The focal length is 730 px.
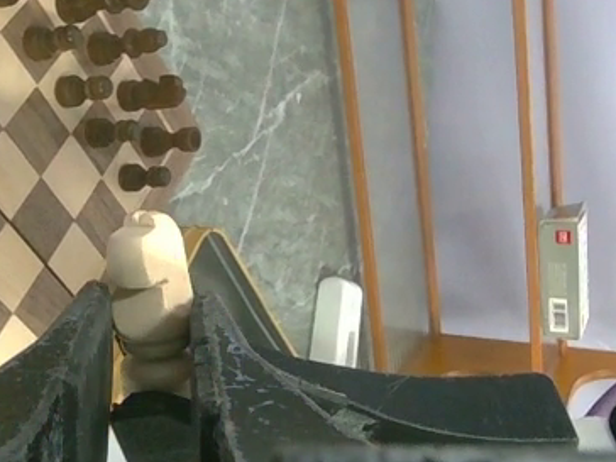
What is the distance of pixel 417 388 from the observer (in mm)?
196

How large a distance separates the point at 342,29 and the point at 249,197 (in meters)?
0.192

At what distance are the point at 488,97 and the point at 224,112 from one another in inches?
20.34

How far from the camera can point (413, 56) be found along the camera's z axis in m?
0.800

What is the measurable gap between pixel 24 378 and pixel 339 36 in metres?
0.589

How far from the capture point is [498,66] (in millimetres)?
941

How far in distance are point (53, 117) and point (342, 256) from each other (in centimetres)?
40.4

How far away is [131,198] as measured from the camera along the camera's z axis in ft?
1.266

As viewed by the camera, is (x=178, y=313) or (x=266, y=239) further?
(x=266, y=239)

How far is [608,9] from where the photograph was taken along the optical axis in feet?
2.962

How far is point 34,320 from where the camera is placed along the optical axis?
32.6cm

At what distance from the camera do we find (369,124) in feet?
2.410

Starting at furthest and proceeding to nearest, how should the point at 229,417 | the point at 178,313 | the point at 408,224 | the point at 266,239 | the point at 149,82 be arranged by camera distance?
the point at 408,224
the point at 266,239
the point at 149,82
the point at 178,313
the point at 229,417

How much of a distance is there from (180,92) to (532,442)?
240 millimetres

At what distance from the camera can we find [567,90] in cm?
91.3

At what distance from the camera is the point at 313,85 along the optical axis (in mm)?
640

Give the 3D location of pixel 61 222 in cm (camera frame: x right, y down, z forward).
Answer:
(-11.9, -0.4, 34.1)

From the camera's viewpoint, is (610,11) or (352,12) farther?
(610,11)

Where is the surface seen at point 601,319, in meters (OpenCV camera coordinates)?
(0.317, 0.096, 0.870)

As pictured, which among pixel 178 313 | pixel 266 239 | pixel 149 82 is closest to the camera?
pixel 178 313

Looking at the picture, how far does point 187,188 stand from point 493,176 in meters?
0.542

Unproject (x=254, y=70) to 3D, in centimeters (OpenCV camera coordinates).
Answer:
(-4.2, -12.2, 55.0)

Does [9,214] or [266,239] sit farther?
[266,239]
